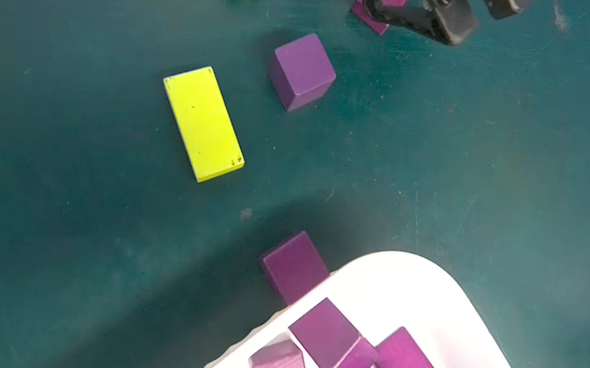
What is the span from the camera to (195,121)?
0.763 feet

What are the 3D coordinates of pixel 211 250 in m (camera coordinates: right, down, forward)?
(-0.050, 0.038, 0.242)

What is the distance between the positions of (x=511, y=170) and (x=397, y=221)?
10.1 centimetres

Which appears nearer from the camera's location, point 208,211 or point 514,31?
point 208,211

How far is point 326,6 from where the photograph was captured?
27.5 cm

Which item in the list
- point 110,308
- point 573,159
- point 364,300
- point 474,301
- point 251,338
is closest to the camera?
point 251,338

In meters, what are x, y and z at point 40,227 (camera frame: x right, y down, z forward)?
(-0.141, 0.023, 0.225)

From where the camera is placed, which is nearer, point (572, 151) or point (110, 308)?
point (110, 308)

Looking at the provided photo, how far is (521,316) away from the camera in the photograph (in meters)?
0.28

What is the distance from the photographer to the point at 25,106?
0.23 metres

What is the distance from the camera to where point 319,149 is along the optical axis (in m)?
0.26

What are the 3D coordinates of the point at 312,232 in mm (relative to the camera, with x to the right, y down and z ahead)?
(12, 30, 256)

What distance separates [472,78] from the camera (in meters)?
0.29

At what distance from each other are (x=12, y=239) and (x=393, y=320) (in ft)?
0.75

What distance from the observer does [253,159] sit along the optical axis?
25.3 cm

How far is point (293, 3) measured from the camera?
0.27 meters

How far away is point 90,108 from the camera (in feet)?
0.78

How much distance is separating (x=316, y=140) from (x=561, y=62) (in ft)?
0.72

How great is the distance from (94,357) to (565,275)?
32.2 cm

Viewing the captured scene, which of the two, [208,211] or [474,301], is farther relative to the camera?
[474,301]

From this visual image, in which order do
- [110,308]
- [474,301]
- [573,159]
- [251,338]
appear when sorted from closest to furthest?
1. [251,338]
2. [110,308]
3. [474,301]
4. [573,159]

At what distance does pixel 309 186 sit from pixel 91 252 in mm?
133

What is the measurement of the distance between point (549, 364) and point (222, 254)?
0.800ft
